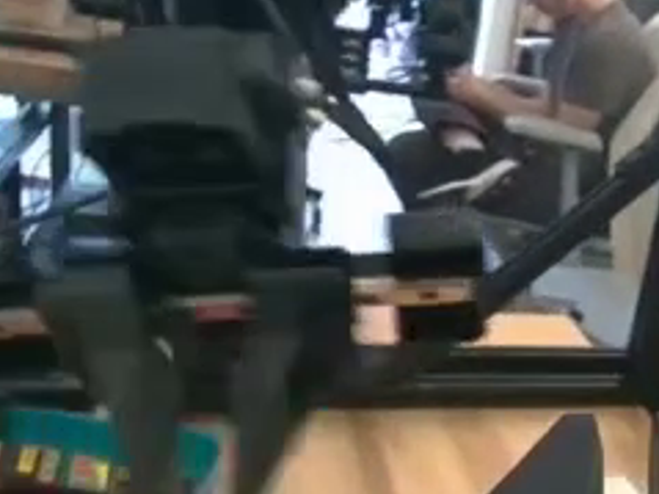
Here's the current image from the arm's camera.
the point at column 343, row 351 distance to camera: 31 cm
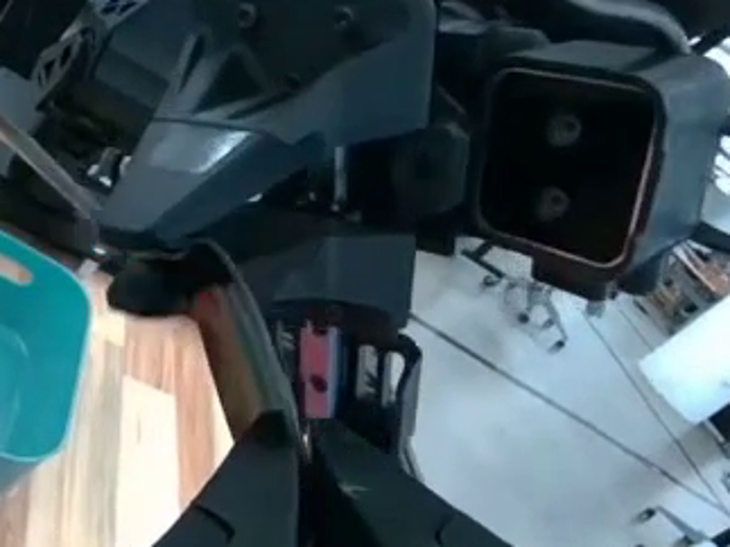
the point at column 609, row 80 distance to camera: 18 cm
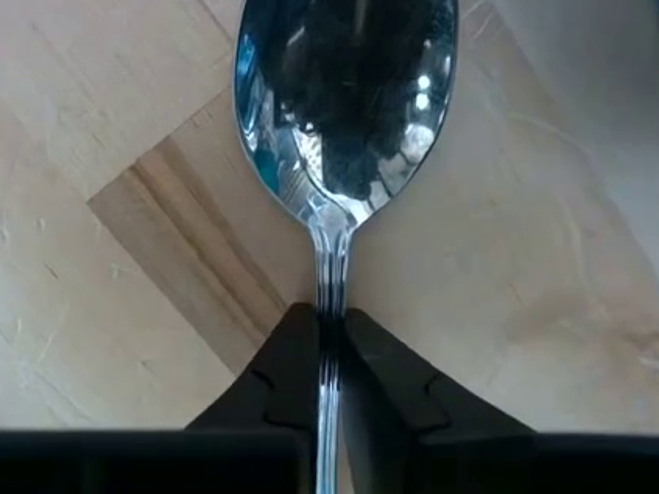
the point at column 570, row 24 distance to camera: 10 cm
